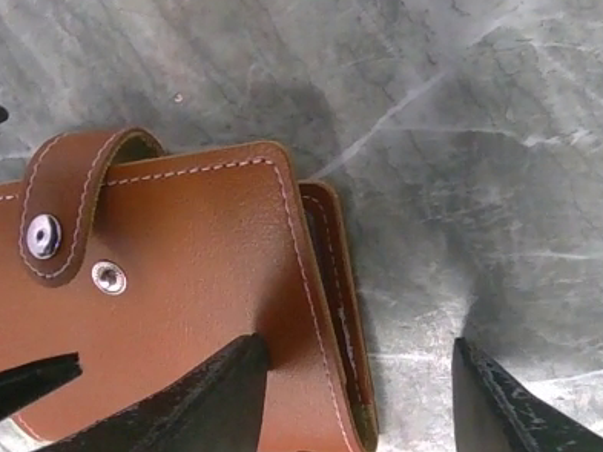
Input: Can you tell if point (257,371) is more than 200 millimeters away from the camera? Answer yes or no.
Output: no
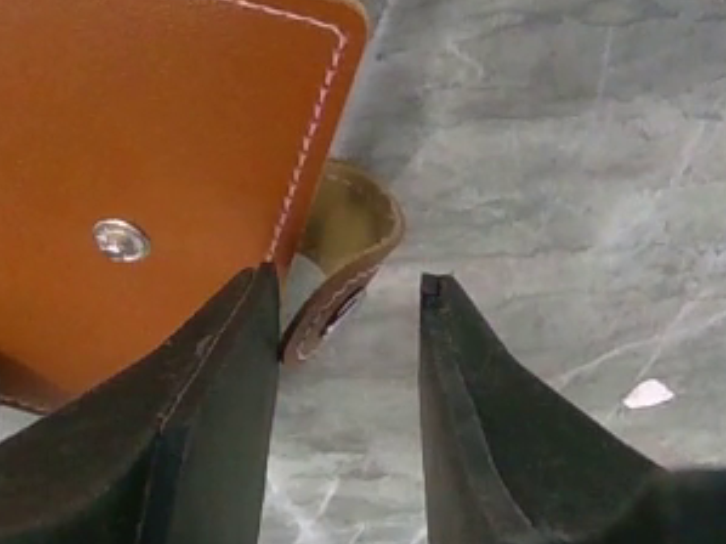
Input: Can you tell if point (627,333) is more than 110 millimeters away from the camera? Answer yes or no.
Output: yes
